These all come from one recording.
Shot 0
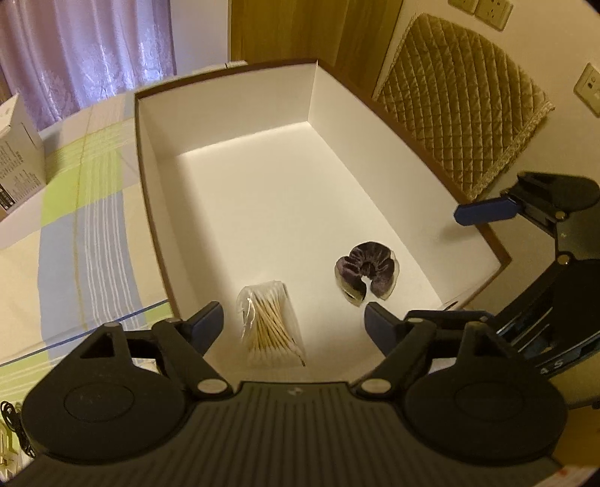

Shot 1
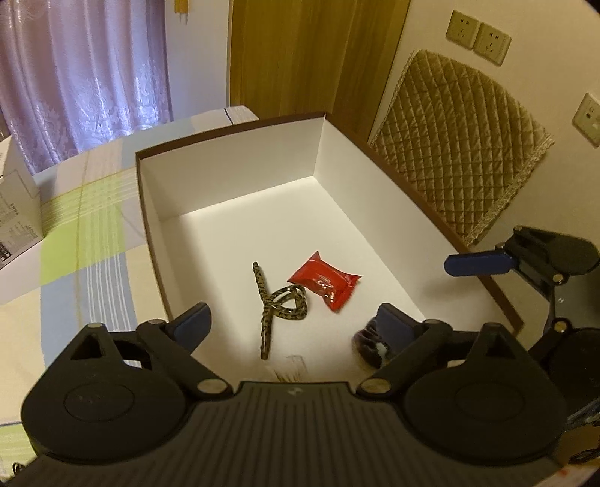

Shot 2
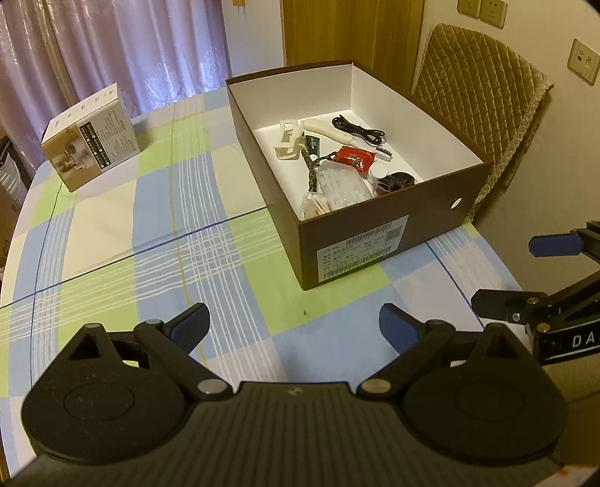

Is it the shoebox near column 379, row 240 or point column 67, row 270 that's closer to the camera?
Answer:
The shoebox near column 379, row 240.
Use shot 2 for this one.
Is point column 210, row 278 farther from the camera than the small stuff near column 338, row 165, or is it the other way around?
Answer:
The small stuff near column 338, row 165.
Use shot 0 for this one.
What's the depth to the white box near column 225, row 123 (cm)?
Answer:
35.5 centimetres.
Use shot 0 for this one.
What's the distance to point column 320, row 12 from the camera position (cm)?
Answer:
50.4 centimetres.
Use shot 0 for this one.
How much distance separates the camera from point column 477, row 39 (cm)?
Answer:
41.4 centimetres.
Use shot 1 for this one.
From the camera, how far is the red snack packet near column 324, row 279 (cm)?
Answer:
29.7 centimetres.
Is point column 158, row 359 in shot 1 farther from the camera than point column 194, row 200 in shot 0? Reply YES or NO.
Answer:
NO.
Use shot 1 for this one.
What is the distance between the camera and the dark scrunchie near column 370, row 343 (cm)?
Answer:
24.8 centimetres.
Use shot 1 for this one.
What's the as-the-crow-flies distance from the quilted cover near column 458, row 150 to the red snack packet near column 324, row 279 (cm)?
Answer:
52.8 centimetres.
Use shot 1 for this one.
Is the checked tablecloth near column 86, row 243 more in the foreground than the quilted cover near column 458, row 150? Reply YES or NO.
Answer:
YES.
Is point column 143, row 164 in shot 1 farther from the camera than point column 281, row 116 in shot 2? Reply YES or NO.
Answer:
NO.
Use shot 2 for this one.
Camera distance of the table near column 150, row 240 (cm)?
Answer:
36.0 centimetres.
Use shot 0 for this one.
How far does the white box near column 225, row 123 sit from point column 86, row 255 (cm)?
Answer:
25.3 centimetres.
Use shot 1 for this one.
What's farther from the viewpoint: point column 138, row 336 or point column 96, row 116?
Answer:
Point column 96, row 116.
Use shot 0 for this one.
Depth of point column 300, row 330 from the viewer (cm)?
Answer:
26.0 centimetres.
